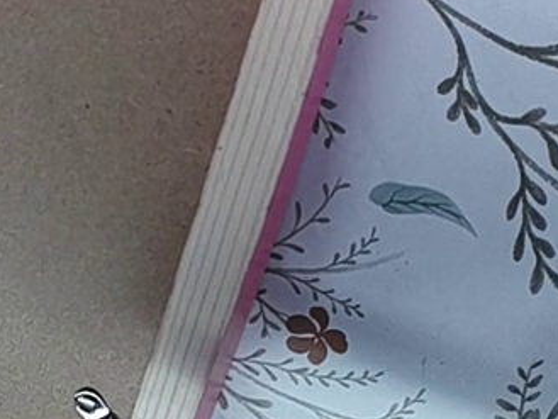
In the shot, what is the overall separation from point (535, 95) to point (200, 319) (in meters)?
0.09

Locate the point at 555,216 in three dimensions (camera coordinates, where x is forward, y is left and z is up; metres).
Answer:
(0.119, -0.062, -0.002)

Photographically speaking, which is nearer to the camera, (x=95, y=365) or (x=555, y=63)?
(x=555, y=63)

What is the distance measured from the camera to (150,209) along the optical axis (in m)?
0.13

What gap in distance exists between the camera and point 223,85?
12.6 cm

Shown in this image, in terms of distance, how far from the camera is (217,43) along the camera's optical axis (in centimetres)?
12.5

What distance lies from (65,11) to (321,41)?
0.214 ft

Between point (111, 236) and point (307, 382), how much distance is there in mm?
60

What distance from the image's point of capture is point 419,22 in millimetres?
121

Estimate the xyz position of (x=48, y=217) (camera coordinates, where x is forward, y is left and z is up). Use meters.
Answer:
(0.139, 0.059, -0.002)

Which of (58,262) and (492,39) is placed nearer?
(492,39)

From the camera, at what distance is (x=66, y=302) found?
0.14 meters

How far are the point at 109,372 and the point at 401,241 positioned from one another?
0.08 m

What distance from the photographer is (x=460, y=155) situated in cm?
12.3

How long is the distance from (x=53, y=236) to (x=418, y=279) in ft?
0.29

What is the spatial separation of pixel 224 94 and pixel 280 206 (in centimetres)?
2.8

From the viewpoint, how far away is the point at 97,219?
0.449 feet

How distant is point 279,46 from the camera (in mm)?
117

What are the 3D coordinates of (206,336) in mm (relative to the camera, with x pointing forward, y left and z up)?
(130, 16, -29)

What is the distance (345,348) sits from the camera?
13.3 cm
